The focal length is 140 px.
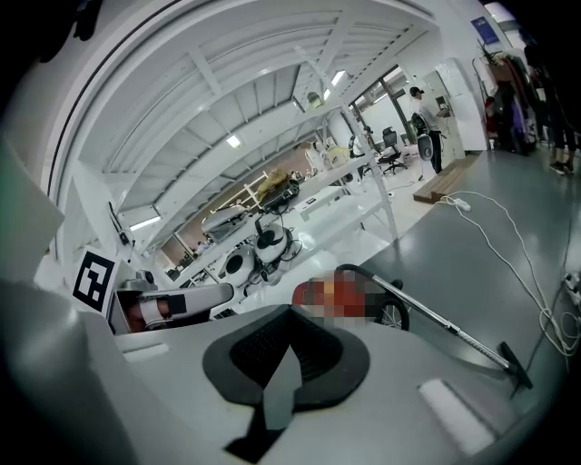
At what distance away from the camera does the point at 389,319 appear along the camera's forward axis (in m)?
0.575

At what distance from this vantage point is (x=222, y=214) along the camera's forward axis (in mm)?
1075

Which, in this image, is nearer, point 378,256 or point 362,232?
point 378,256

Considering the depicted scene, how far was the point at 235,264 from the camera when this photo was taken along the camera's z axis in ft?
3.652

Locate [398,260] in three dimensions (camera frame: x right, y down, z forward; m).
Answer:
(0.802, 0.185, 0.855)

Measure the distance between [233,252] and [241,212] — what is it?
1.216 feet

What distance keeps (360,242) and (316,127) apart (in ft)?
4.206

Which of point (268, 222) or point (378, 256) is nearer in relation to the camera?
point (268, 222)

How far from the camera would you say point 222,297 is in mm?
142

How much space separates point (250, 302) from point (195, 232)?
190.13 inches

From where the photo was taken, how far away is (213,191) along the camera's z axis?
1.167m

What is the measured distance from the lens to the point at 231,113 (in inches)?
32.76

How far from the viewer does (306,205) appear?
1.640 m

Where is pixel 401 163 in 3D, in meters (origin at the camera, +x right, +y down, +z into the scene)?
(3.019, -1.948, 2.880)

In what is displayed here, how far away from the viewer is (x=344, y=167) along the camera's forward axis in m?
0.828

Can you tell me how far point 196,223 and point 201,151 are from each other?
4.797 metres

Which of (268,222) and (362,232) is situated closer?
(268,222)

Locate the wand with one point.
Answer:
(440, 321)
